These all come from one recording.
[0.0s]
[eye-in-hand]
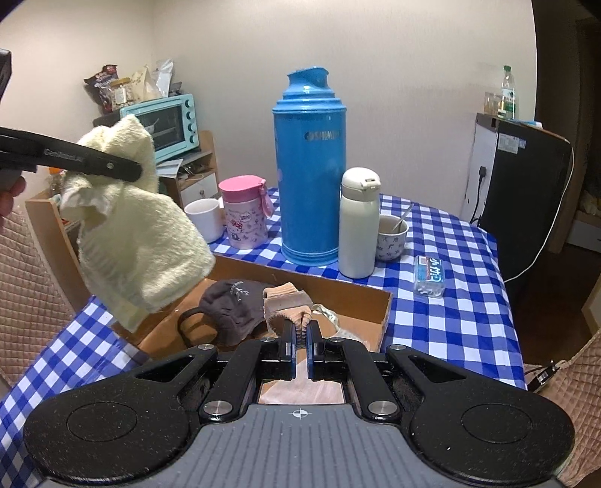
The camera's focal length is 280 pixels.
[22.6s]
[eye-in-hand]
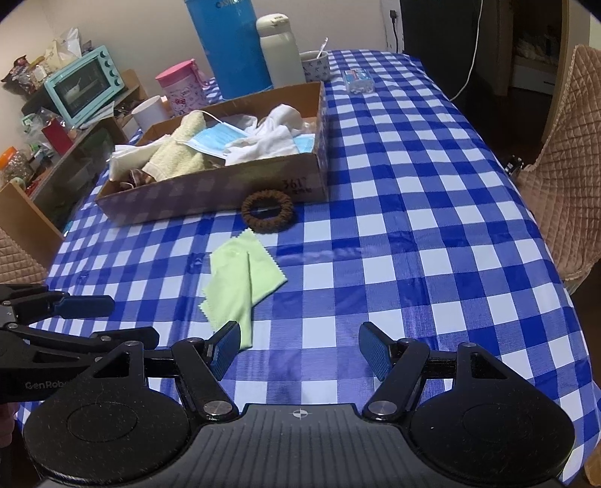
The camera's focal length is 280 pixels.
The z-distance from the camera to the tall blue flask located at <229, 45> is 40.9 centimeters.
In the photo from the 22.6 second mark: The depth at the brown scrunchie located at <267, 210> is 31.0 centimeters.
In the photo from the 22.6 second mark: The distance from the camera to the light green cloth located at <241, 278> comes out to 25.9 centimeters.
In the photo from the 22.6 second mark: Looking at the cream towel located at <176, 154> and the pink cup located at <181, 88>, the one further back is the pink cup.
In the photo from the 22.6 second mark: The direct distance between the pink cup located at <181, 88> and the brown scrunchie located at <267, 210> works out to 43.1 centimeters.
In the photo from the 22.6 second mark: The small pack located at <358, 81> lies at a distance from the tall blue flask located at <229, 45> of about 25.9 centimeters.
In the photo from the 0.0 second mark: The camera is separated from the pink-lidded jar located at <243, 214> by 54.9 centimeters.
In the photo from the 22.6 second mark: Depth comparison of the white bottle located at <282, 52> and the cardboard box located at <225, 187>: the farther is the white bottle.
